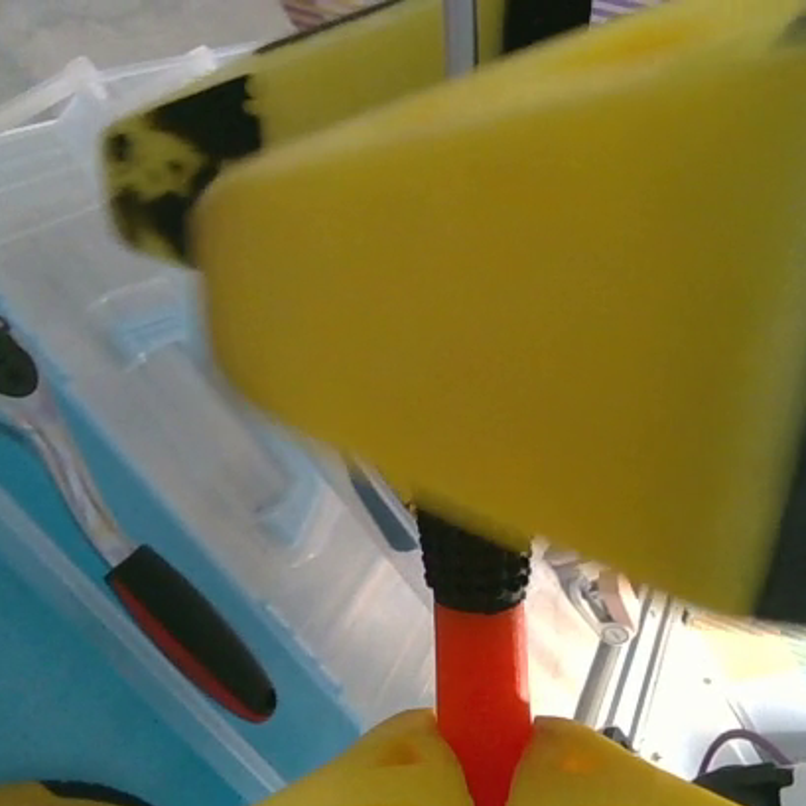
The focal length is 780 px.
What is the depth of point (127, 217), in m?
0.097
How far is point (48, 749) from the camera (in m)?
0.270
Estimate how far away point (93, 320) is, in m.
0.342
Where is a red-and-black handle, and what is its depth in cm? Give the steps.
Position in the image: (170, 609)
Edges: (125, 560), (266, 716)
Size in the image = √((266 - 125)² + (716 - 560)²) = 210 px
Actual size ≈ 6.5 cm
Depth = focal length · actual size / size in the image = 780 · 6.5 / 210 = 24.1 cm
